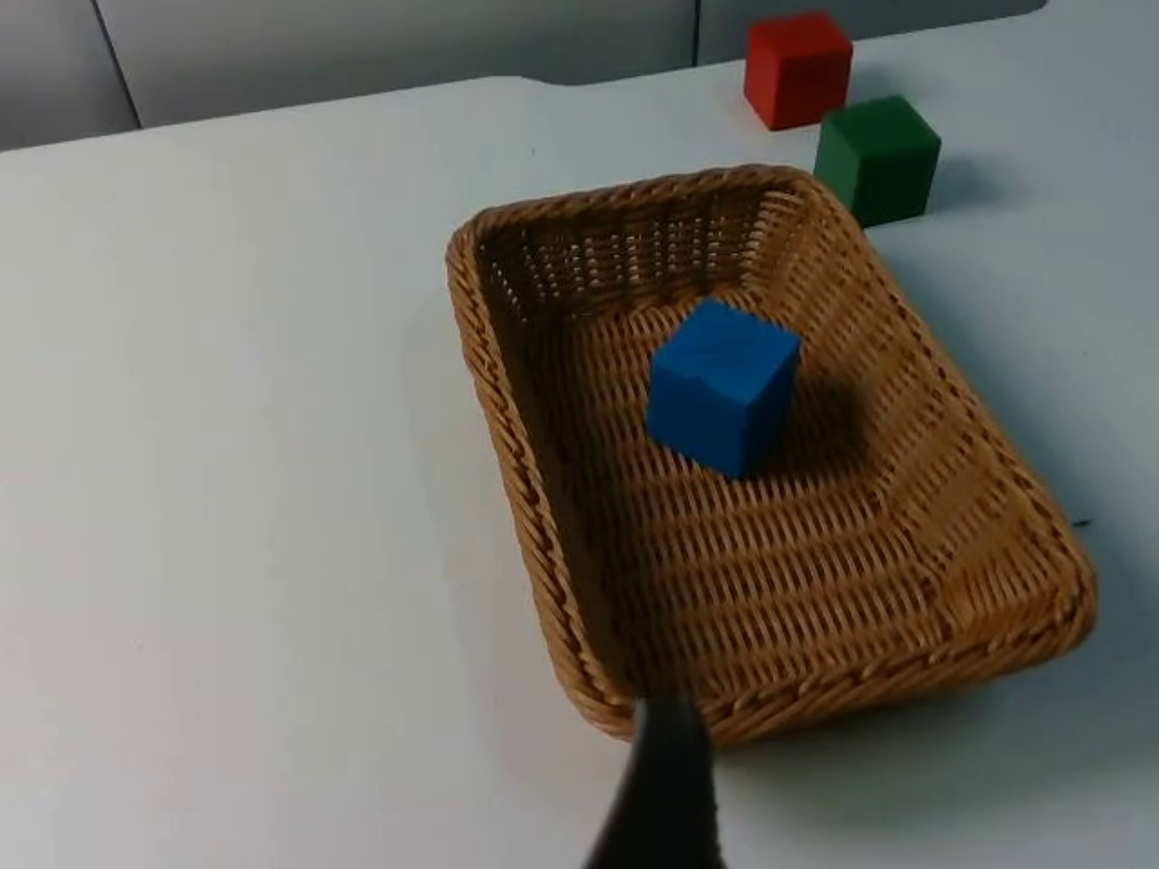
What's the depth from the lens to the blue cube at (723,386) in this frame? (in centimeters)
47.4 centimeters or so.
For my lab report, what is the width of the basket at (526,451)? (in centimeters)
That'd be about 19.7 centimeters.
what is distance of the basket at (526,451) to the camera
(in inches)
Its depth is about 17.8 inches.
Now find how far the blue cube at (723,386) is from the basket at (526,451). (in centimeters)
My estimate is 9.0 centimeters.
